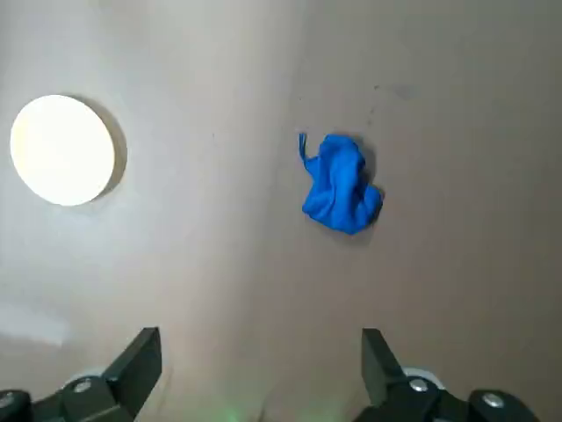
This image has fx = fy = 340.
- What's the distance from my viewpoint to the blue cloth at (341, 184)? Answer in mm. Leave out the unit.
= 539
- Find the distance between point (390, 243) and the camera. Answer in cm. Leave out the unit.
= 58.6
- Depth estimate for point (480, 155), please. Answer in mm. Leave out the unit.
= 547
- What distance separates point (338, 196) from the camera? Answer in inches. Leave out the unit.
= 21.4
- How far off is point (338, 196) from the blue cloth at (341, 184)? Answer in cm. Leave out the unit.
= 2.0
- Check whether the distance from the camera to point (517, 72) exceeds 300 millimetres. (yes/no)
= Yes.
